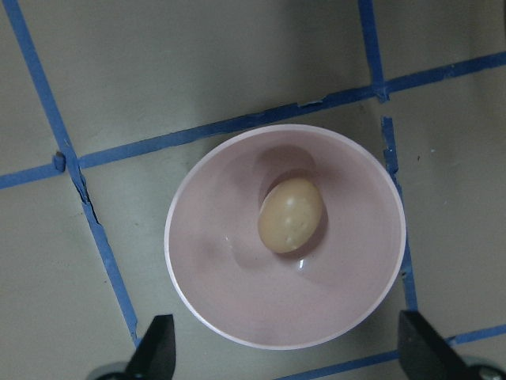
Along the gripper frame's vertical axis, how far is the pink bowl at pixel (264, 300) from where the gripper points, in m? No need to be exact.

0.03 metres down

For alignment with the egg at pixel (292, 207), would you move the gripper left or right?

right

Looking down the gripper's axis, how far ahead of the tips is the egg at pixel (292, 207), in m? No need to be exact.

about 0.08 metres

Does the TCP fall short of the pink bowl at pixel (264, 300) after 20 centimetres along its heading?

no

